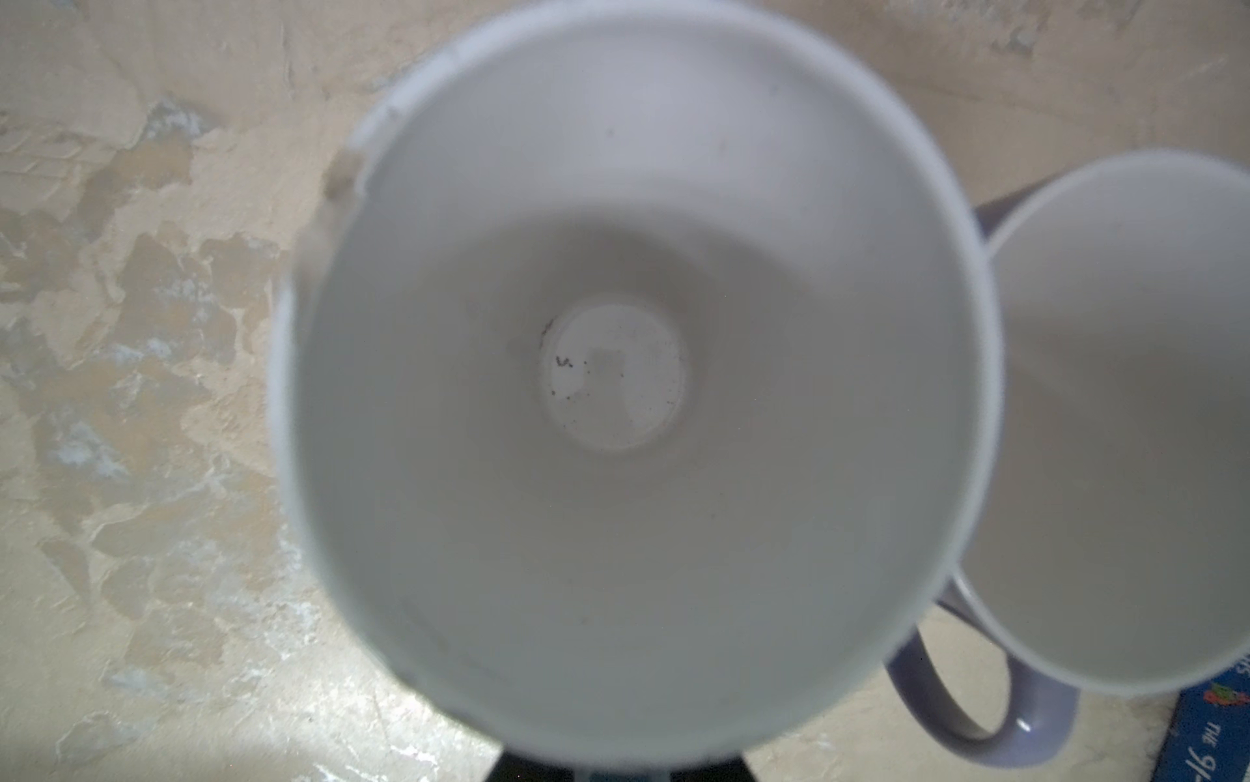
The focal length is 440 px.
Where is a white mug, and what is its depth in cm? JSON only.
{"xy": [635, 370], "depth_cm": 14.7}
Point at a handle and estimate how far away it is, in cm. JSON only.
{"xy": [1035, 728], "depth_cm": 9.1}
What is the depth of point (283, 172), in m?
0.14
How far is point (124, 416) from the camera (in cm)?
14.1
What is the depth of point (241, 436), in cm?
14.4
